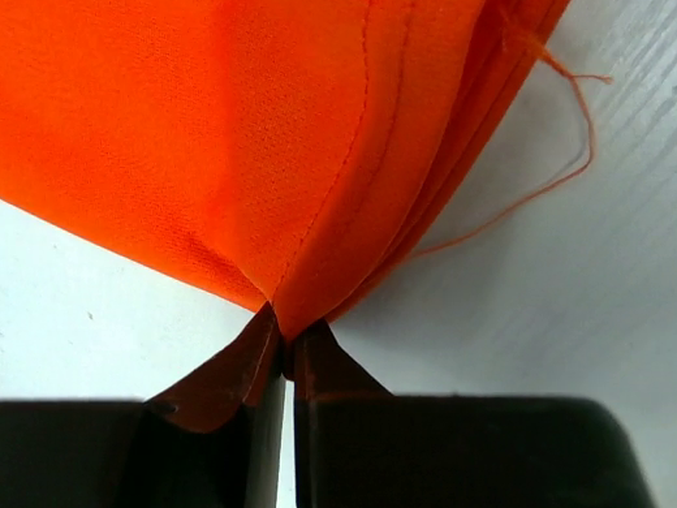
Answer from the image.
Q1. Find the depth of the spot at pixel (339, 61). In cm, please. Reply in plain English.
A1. In this image, the depth of the spot at pixel (339, 61) is roughly 10.6 cm.

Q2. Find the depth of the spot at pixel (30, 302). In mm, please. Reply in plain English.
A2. Along the camera's viewing axis, the spot at pixel (30, 302) is 209 mm out.

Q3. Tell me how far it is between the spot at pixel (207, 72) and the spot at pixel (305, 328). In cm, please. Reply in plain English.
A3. The spot at pixel (207, 72) and the spot at pixel (305, 328) sit about 6.5 cm from each other.

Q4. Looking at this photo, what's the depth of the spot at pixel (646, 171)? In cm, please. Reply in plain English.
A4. The camera is separated from the spot at pixel (646, 171) by 9.8 cm.

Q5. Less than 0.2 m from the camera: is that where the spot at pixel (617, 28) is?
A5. Yes.

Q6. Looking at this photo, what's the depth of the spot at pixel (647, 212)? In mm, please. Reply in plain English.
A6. The depth of the spot at pixel (647, 212) is 102 mm.

